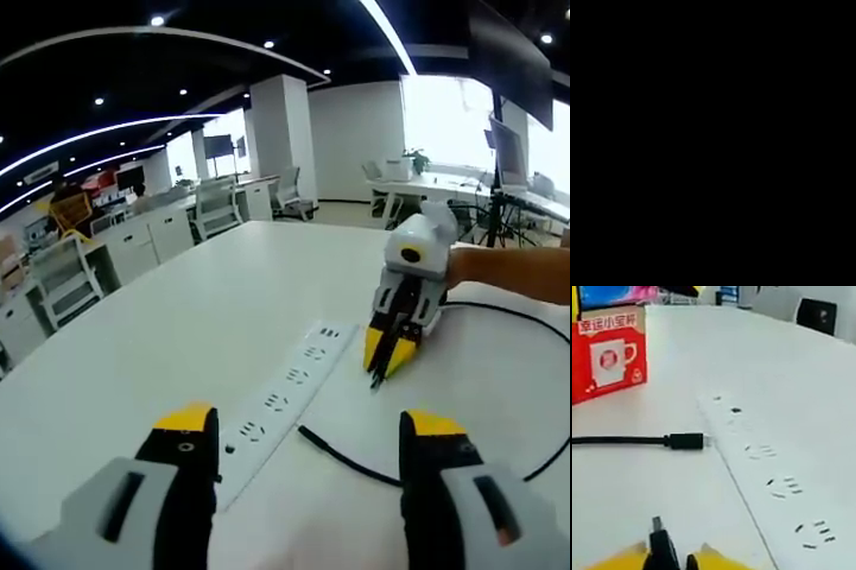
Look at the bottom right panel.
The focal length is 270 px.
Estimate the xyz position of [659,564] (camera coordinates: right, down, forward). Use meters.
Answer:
(-0.021, 0.058, 0.104)

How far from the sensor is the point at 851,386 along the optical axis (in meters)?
0.395

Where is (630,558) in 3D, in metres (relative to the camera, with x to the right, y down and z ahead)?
(-0.029, 0.048, 0.089)

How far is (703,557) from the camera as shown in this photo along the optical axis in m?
0.095

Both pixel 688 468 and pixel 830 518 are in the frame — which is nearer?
pixel 830 518

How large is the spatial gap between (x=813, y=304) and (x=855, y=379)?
2544mm

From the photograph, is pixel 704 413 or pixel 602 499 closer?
pixel 602 499

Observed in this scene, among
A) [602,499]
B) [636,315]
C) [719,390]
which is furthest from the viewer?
[719,390]

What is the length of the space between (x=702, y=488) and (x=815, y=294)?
3177mm

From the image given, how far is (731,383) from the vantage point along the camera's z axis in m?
0.350

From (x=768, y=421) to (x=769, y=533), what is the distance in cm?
13.7

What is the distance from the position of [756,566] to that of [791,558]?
2.0 centimetres

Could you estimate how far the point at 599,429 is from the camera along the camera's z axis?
0.754ft

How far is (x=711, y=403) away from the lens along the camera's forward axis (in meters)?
0.293

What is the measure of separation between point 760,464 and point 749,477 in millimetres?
20

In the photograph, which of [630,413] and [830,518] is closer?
[830,518]

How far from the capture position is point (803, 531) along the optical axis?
147 mm

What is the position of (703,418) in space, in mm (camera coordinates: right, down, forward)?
(-10, -9, 261)

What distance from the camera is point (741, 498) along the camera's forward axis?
0.171m

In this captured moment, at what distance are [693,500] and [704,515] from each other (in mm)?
14

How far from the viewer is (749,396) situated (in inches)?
12.46

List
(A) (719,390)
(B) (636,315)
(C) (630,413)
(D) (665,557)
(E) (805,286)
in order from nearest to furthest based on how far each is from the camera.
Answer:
(D) (665,557) < (C) (630,413) < (B) (636,315) < (A) (719,390) < (E) (805,286)

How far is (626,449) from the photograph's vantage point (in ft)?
0.676
